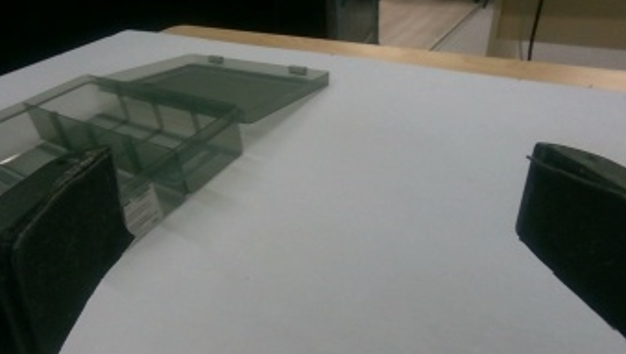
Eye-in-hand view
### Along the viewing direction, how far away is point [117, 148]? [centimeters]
Approximately 29.2 cm.

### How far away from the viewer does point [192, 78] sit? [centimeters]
45.8 cm, roughly.

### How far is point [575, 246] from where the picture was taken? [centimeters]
7.6 cm or so.

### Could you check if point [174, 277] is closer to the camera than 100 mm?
no

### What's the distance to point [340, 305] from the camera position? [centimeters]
20.0 cm, roughly.

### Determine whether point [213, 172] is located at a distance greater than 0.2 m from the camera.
yes

